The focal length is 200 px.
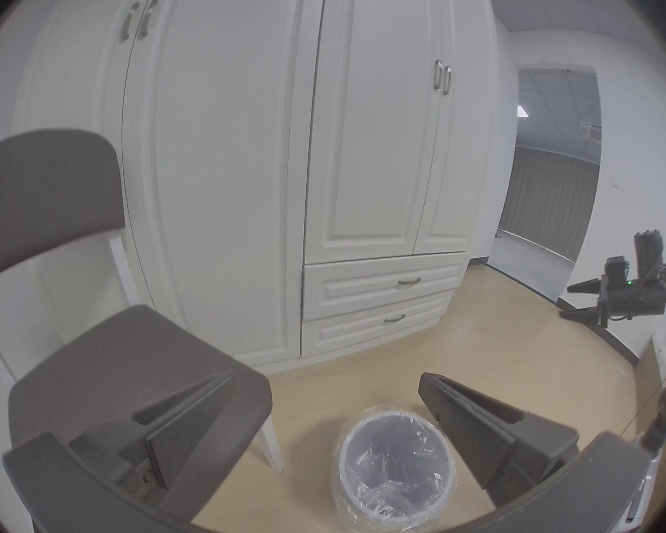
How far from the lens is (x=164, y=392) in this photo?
173 mm

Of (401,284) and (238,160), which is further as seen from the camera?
(401,284)

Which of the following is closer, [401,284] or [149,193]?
[149,193]

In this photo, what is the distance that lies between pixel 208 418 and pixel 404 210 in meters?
0.648

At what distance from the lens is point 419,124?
1.624ft

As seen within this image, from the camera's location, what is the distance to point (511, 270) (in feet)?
6.619

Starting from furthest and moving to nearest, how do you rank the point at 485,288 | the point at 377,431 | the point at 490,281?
1. the point at 490,281
2. the point at 485,288
3. the point at 377,431

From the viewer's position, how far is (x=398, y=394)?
0.649 meters

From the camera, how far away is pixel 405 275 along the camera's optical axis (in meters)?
0.702

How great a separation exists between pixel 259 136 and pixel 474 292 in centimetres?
177.9

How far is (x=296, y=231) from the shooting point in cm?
48.6

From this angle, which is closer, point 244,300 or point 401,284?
point 244,300

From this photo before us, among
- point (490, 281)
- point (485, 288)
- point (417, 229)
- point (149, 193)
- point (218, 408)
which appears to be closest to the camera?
point (218, 408)

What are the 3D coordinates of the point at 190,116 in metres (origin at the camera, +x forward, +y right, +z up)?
(0.286, -0.270, 0.294)

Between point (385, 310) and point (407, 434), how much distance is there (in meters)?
0.451

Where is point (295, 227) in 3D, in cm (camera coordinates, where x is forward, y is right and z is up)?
(47.9, -9.0, 9.3)

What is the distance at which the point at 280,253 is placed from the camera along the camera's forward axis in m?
0.491

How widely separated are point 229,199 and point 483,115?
938 mm

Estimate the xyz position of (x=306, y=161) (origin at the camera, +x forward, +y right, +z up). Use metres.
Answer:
(0.424, -0.057, 0.235)

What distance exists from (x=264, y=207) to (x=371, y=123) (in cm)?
33.6

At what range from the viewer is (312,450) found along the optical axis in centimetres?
44.9

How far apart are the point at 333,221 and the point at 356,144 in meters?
0.200

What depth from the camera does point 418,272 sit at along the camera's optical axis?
726 mm
